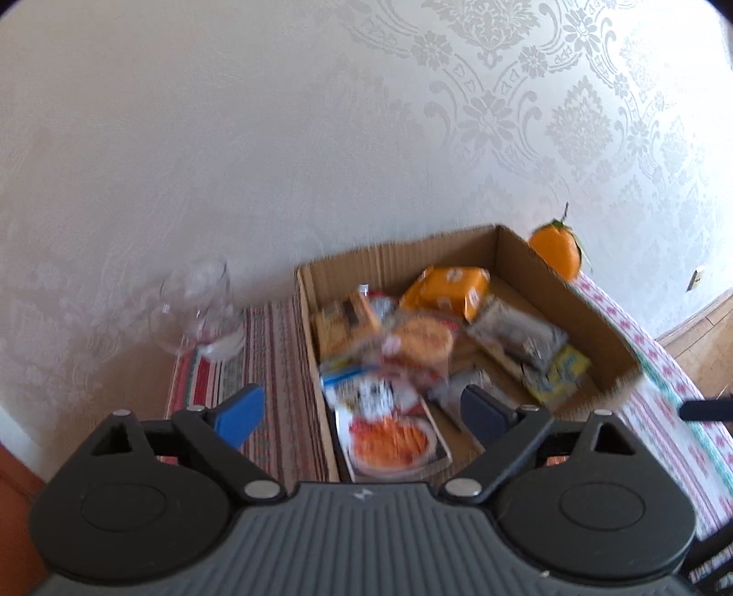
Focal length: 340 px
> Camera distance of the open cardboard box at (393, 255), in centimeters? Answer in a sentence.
The camera is separated from the open cardboard box at (393, 255) by 37.3 cm.
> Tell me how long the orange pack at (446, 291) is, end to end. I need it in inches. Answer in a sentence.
The span of the orange pack at (446, 291) along its longest direction is 3.2 in.
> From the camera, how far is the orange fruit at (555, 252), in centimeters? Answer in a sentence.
The range from the camera to the orange fruit at (555, 252) is 37.6 cm.
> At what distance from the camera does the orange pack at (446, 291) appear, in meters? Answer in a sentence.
The z-distance from the camera to the orange pack at (446, 291) is 0.337 m.
